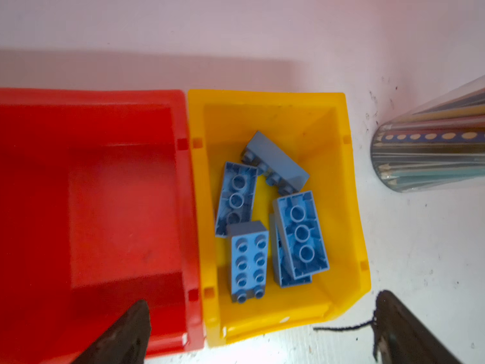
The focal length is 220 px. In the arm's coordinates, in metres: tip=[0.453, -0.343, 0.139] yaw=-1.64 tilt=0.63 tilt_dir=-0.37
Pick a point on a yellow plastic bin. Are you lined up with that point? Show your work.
Yellow plastic bin: at (347, 207)
Going straight down, the gripper lands at: (215, 263)
Error right in the picture ≈ 0.092 m
Error up in the picture ≈ 0.046 m
Picture right, in the arm's axes = (cos(yaw), sin(yaw)) = (cos(-1.64), sin(-1.64)) = (-0.069, -0.998)
Picture up, in the arm's axes = (-sin(yaw), cos(yaw)) = (0.998, -0.069)
Move = error right × picture right + error up × picture up = 0.092 × (-0.069, -0.998) + 0.046 × (0.998, -0.069) = (0.040, -0.095) m
New position = tip + move = (0.453, -0.343) + (0.040, -0.095) = (0.493, -0.438) m
Distance to move = √(0.040² + (-0.095)²) = 0.103 m
Lined up (within 0.02 m)? 0.103 ≥ 0.02, so no
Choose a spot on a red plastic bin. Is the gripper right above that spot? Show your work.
Red plastic bin: at (75, 96)
Going straight down, the gripper lands at: (215, 263)
Error right in the picture ≈ -0.092 m
Error up in the picture ≈ 0.107 m
Picture right, in the arm's axes = (cos(yaw), sin(yaw)) = (cos(-1.64), sin(-1.64)) = (-0.069, -0.998)
Picture up, in the arm's axes = (-sin(yaw), cos(yaw)) = (0.998, -0.069)
Move = error right × picture right + error up × picture up = -0.092 × (-0.069, -0.998) + 0.107 × (0.998, -0.069) = (0.113, 0.084) m
New position = tip + move = (0.453, -0.343) + (0.113, 0.084) = (0.566, -0.259) m
Distance to move = √(0.113² + 0.084²) = 0.141 m
Lined up (within 0.02 m)? 0.141 ≥ 0.02, so no
